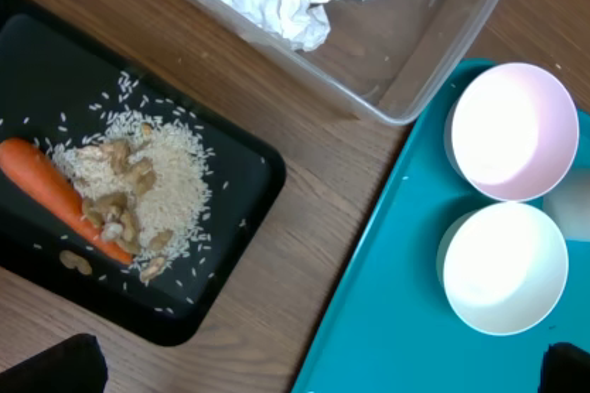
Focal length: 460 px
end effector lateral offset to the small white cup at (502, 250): 17.0 cm right
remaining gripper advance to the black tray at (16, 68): 30.7 cm
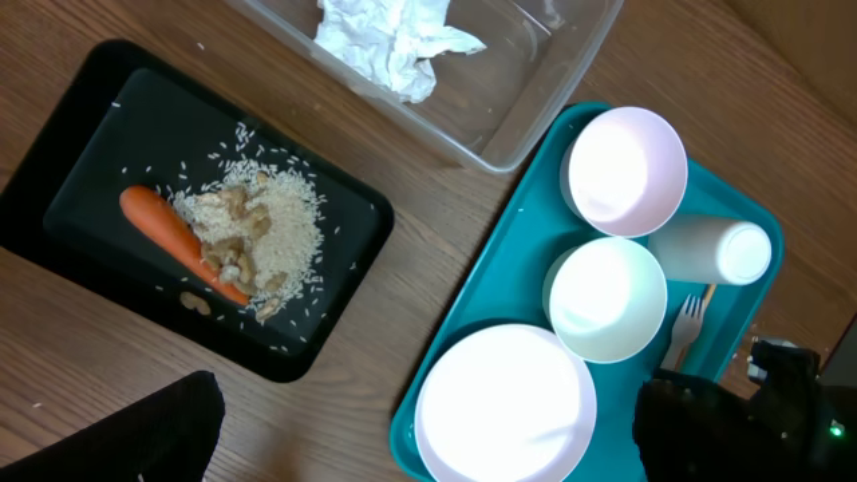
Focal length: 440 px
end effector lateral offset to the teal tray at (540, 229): 11.1 cm right
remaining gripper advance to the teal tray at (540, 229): 33.1 cm
